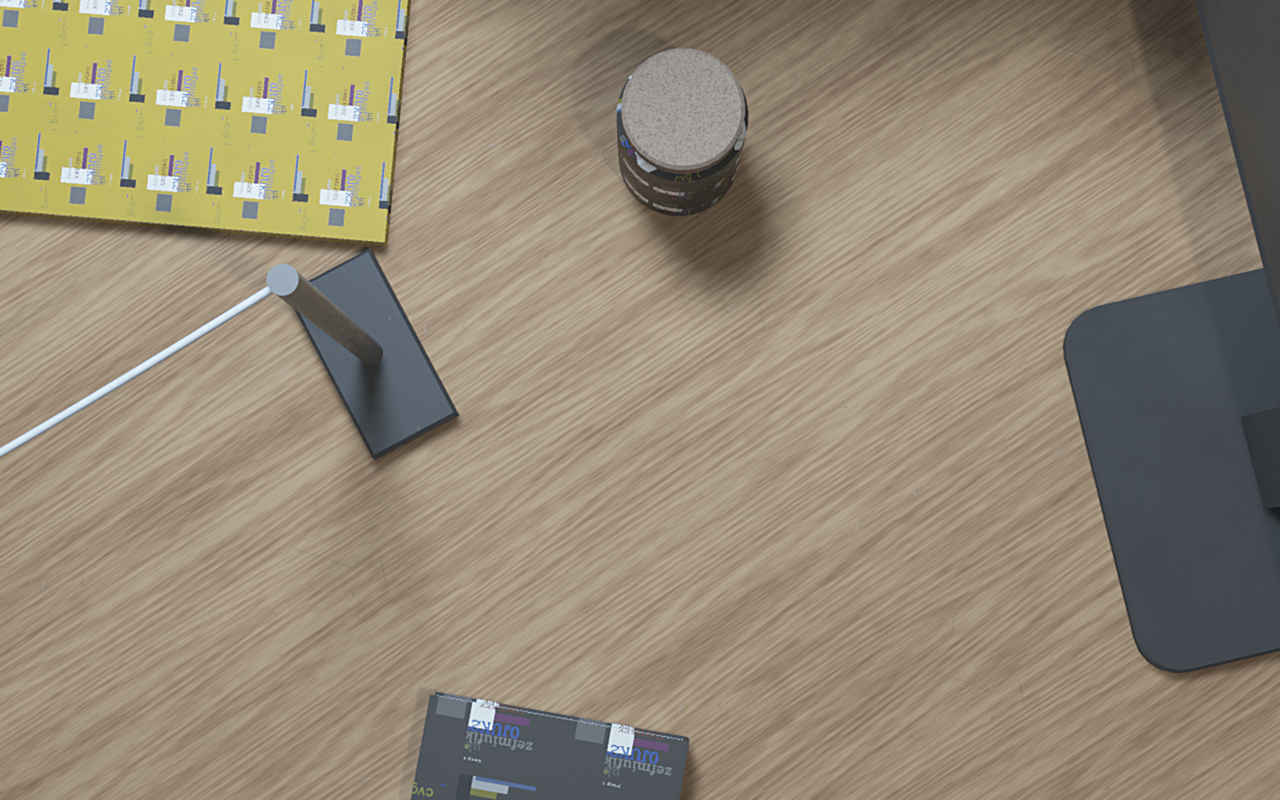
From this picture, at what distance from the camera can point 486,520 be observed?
125.0cm

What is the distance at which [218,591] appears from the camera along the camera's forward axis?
4.089ft

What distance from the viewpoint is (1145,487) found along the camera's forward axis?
124.1cm

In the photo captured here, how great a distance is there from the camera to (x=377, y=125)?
4.112 feet

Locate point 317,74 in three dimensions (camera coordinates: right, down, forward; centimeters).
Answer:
(-19.1, -19.2, 125.6)

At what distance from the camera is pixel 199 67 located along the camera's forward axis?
1.256 metres

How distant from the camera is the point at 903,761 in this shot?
1238 millimetres

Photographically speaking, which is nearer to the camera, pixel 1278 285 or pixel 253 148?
pixel 1278 285

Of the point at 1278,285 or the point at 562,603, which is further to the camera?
the point at 562,603

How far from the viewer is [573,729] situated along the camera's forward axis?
47.52 inches

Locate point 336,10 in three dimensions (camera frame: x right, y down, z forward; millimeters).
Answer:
(-180, -231, 1259)

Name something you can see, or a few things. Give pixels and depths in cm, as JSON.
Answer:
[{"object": "jar", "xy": [681, 131], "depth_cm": 113.0}]

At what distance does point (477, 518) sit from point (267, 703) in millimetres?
163

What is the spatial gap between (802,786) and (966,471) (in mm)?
208

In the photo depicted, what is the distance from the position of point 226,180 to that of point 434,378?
0.170 meters

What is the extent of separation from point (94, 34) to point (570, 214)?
0.987 feet

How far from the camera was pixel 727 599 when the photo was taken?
4.088 ft
